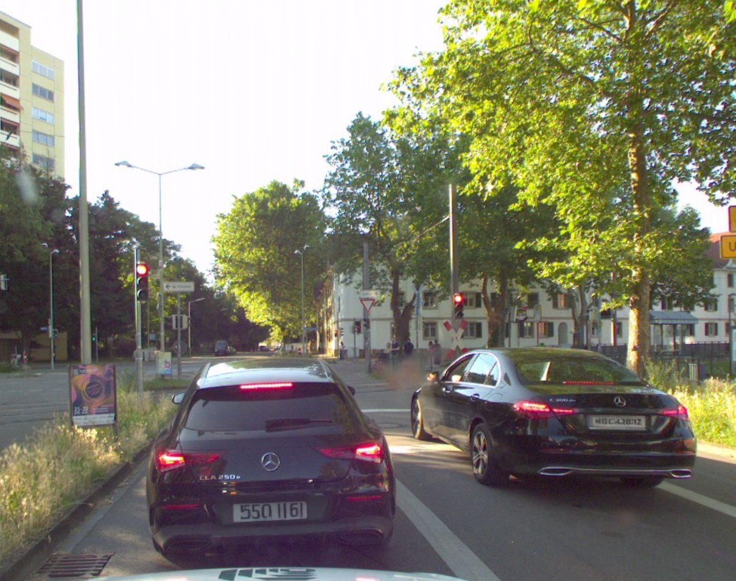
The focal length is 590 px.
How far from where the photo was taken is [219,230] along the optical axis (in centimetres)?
6357

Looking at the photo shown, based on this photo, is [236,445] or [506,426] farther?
[506,426]

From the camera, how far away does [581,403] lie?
569cm

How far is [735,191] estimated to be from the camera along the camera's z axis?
67.1 feet

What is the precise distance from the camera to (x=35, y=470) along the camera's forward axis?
5.22 meters

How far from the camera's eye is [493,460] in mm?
6211

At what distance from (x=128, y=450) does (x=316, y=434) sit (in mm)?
4861

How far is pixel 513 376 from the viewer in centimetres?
638

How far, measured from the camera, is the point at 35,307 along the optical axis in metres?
50.9

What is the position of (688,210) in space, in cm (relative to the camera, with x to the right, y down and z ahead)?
(2600, -630, 5677)

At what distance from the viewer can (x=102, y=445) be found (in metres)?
7.12

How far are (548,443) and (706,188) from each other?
55.6ft

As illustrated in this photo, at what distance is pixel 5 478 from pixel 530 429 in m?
5.02

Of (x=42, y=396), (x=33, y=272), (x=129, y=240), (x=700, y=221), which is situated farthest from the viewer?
(x=129, y=240)

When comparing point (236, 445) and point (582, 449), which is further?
point (582, 449)

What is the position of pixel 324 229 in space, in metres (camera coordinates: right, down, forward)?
(-4.22, -4.94, 50.05)

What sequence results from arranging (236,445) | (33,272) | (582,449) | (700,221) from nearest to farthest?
(236,445) < (582,449) < (33,272) < (700,221)

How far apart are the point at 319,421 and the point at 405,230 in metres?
39.9

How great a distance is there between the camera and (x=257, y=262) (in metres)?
61.1

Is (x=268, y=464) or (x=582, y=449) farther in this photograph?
(x=582, y=449)

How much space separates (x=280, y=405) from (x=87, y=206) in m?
5.85

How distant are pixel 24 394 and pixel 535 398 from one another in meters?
18.3

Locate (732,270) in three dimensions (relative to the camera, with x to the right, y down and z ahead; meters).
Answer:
(42.41, -1.90, 81.40)
